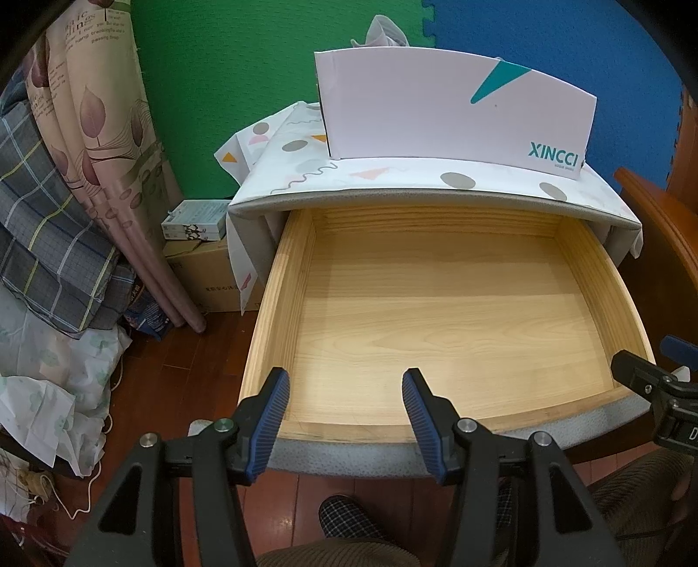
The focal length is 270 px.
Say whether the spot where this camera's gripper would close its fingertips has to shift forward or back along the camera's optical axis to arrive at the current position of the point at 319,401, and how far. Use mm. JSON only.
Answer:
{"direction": "forward", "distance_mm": 116}

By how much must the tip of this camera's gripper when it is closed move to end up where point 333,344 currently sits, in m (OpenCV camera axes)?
(-0.011, 0.012, 0.153)

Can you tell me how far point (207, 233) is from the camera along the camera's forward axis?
1.885 feet

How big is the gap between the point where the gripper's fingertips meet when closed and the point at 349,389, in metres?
0.132

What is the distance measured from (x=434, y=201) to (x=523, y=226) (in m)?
0.251

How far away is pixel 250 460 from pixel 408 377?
70 millimetres

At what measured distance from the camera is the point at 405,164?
22.7 cm

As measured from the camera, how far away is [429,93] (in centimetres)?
17.8

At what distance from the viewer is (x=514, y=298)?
290 millimetres

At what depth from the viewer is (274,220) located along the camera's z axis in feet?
0.916

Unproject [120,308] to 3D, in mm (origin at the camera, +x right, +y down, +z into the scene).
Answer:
(-605, 23, 539)

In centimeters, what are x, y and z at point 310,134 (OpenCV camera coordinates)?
(-4.6, -22.2, 30.9)

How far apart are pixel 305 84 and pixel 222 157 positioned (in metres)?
0.238

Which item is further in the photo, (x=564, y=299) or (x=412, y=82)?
(x=564, y=299)

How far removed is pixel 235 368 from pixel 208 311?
0.708ft

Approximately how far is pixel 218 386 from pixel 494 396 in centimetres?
61.8

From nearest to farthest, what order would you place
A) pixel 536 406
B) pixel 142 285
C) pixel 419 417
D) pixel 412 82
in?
1. pixel 419 417
2. pixel 412 82
3. pixel 536 406
4. pixel 142 285

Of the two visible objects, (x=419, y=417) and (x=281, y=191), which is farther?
(x=281, y=191)

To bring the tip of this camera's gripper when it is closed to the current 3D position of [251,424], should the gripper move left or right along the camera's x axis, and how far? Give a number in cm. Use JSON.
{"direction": "left", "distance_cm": 3.0}

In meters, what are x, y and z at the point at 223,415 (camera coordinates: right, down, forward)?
(-0.293, 0.280, 0.561)

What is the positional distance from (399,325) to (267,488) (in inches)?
18.36

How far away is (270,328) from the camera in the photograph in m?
0.218

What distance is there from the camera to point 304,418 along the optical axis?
0.236 metres

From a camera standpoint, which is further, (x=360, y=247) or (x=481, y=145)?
(x=360, y=247)

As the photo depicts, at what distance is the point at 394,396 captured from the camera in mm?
244

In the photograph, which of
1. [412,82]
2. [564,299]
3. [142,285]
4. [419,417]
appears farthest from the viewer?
[142,285]

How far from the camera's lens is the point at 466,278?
0.315m
